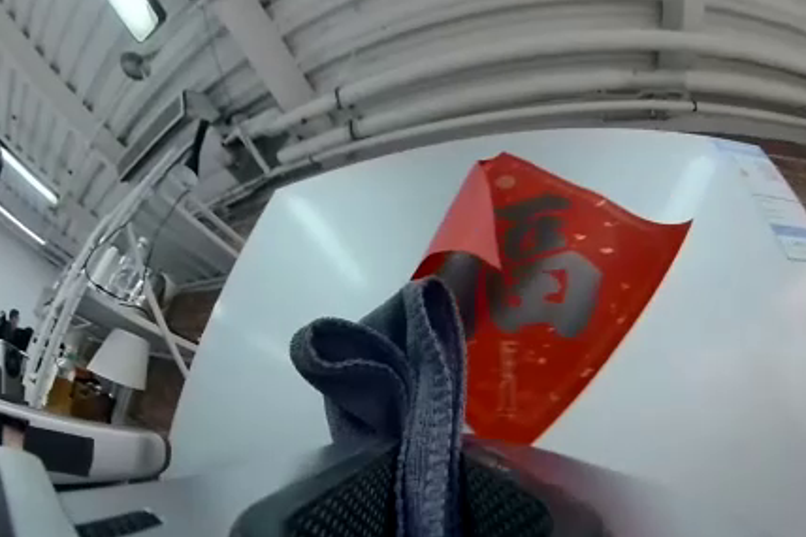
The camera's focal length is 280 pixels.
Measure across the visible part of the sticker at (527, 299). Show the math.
Physical span ≈ 10.9 cm
Edge pixels: (430, 248), (617, 347)
Span in the image = √((617 - 430)² + (347 - 248)²) = 212 px
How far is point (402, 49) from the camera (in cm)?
116.8
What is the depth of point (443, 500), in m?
0.079
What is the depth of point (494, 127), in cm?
116.4
